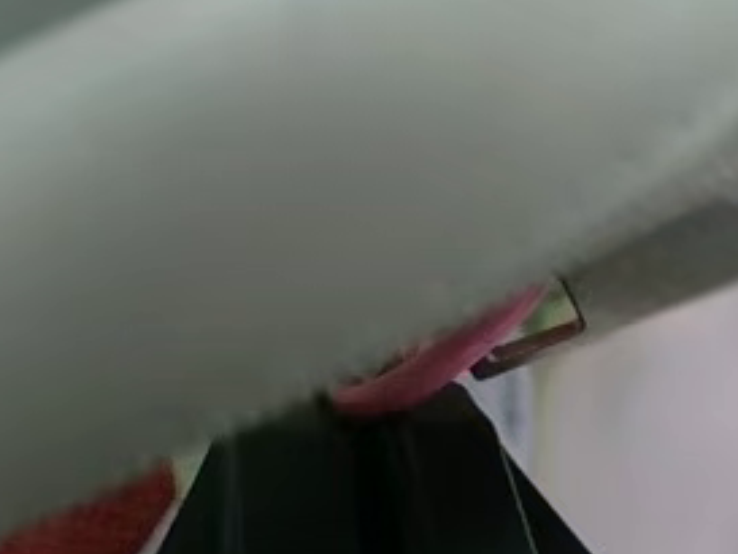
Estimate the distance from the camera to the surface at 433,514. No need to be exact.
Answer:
~7 cm
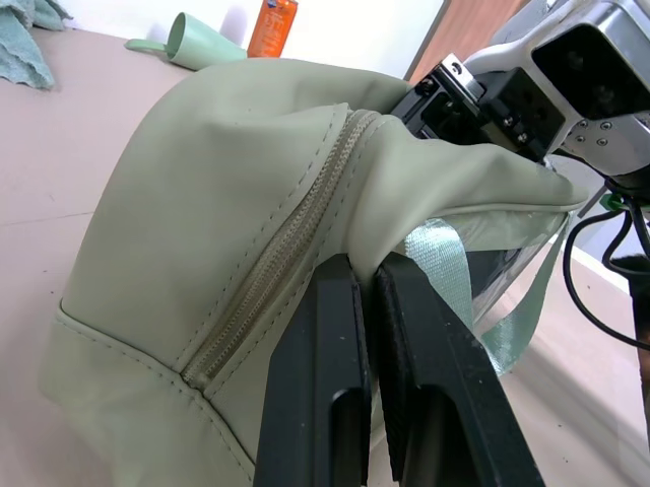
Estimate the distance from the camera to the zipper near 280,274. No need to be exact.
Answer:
~10 cm
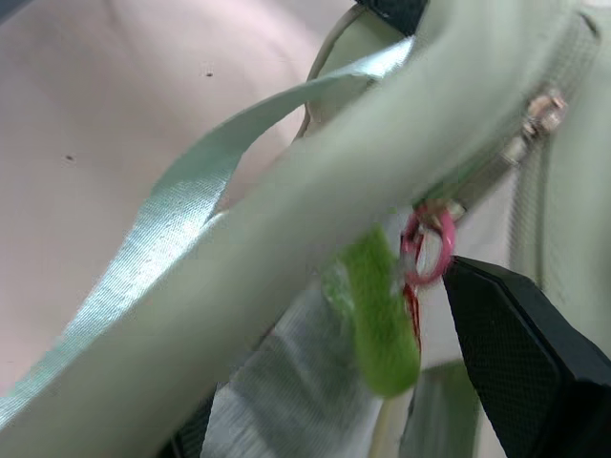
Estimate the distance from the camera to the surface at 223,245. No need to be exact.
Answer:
~7 cm
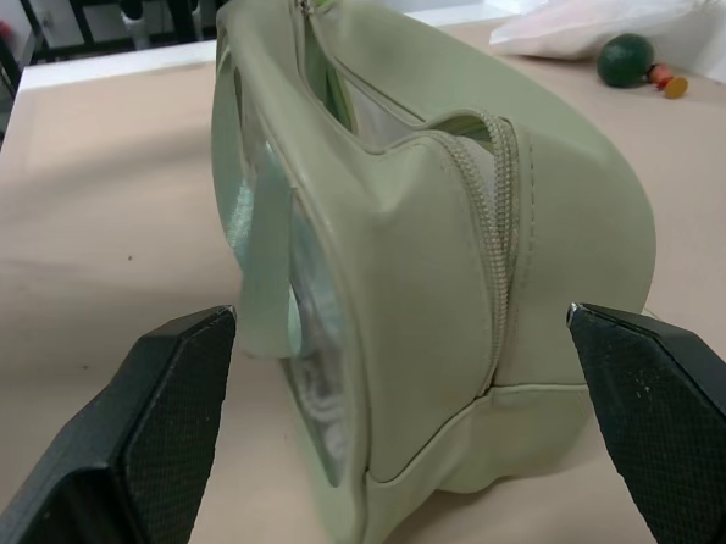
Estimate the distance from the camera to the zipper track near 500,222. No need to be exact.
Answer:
~13 cm
